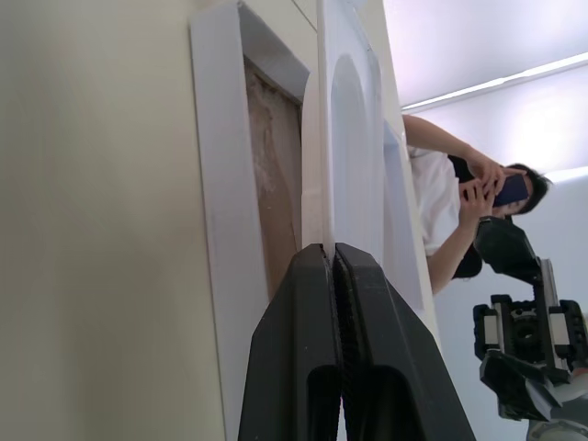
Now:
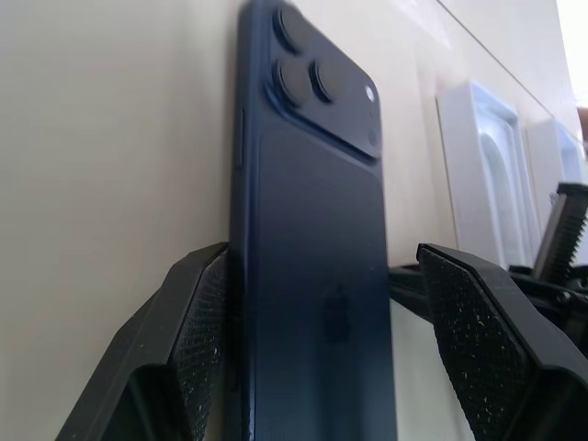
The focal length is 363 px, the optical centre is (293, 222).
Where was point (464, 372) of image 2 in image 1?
on the gripper
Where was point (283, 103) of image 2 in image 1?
out of view
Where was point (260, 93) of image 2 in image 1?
out of view
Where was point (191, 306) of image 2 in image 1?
on the gripper
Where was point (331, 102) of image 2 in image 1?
out of view
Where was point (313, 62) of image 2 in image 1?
out of view
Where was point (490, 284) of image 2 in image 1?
on the gripper
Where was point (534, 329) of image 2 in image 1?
on the gripper
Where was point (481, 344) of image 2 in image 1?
on the gripper
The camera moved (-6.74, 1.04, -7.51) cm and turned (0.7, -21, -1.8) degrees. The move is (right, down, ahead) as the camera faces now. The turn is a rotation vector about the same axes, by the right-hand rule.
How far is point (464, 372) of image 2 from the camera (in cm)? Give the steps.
Match in image 1: it moves with the camera, so can't triangulate
Depth ≈ 7.6 cm
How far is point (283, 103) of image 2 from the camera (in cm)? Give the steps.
Match in image 1: out of view, so can't triangulate
Depth ≈ 11.2 cm
